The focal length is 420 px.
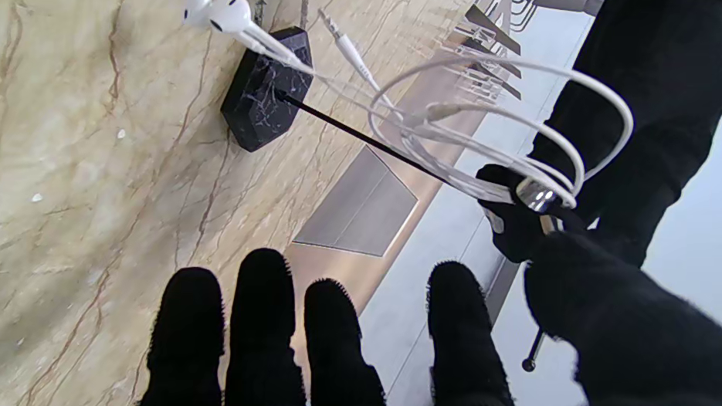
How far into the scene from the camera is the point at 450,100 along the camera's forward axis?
2.741ft

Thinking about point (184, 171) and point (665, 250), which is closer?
point (184, 171)

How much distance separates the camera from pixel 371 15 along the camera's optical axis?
0.432 meters

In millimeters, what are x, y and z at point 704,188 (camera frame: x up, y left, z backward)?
(27, -656, -792)

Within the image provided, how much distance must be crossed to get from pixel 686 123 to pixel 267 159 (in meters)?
0.311

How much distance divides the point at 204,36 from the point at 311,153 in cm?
24.2

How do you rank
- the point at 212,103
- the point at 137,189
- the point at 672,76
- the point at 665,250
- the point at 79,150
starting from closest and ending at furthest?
1. the point at 672,76
2. the point at 79,150
3. the point at 137,189
4. the point at 212,103
5. the point at 665,250

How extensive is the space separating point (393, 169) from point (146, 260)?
0.471 meters

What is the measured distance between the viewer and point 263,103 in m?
0.307

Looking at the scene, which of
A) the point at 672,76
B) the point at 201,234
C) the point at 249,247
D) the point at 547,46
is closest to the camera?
the point at 672,76

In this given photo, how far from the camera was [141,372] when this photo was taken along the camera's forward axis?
38.2cm

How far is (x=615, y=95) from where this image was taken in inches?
6.80

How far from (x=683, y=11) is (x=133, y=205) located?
302mm

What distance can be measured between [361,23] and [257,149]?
0.180 meters

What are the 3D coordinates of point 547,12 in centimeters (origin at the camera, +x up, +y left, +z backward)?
(47.9, -47.1, -106.4)

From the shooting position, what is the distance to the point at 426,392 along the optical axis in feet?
1.831

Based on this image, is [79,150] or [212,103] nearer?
[79,150]

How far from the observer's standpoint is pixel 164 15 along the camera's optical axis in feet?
0.696

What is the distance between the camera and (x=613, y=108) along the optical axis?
0.177 meters

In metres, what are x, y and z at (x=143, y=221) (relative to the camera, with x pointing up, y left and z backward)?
(-0.013, 0.143, -0.278)

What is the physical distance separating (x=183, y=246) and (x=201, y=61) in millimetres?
155

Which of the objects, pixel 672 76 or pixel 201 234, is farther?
pixel 201 234

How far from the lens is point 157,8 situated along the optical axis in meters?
0.208
